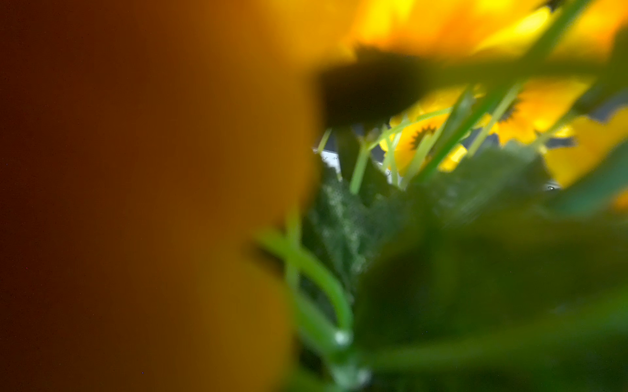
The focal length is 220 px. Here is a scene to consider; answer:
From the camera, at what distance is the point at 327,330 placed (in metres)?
0.058

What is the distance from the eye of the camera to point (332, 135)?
0.077 meters

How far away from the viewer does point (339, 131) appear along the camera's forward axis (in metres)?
0.071

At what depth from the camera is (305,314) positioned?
5.8 centimetres

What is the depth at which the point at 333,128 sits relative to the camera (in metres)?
0.072

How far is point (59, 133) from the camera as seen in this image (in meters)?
0.035

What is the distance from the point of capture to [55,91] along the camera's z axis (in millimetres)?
34
